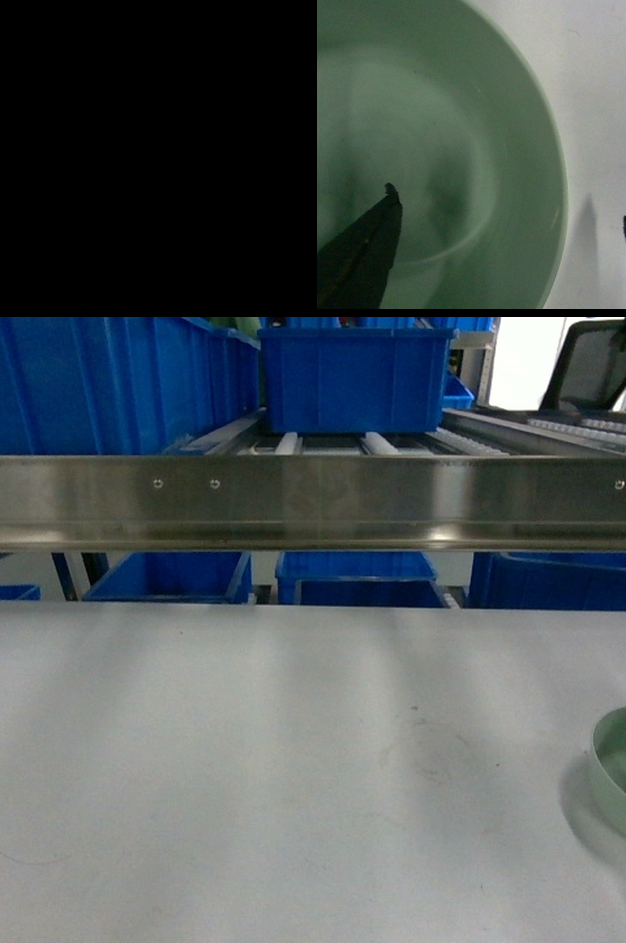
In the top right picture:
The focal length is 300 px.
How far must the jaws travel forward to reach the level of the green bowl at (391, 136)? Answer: Still 20 millimeters.
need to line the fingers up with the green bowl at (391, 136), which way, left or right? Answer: From what I can see, left.
